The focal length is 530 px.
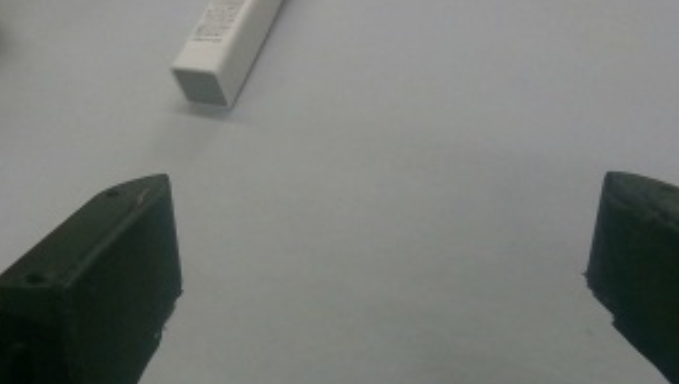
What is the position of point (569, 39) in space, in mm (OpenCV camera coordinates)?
(89, -59, 203)

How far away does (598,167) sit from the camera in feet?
0.550

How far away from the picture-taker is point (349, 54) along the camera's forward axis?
21.0 centimetres

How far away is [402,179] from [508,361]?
6.5 cm

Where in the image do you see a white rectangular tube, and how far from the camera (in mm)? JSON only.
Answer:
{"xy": [238, 15], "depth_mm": 198}

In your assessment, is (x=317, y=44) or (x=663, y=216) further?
(x=317, y=44)

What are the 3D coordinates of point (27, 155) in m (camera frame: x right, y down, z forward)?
(-0.115, -0.013, 0.196)

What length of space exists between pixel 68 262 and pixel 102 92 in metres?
0.164

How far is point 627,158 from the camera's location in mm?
169

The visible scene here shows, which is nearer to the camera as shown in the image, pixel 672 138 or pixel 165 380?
pixel 165 380

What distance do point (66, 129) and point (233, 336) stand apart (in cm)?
11.3

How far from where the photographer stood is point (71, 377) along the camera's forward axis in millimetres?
66

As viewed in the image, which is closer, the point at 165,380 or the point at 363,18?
the point at 165,380

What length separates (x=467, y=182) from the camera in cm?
17.0

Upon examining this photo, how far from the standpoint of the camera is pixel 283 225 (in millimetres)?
167

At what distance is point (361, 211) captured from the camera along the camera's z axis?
16.7 cm

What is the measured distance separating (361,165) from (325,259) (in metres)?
0.037

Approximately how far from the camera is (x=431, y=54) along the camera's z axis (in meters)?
0.206
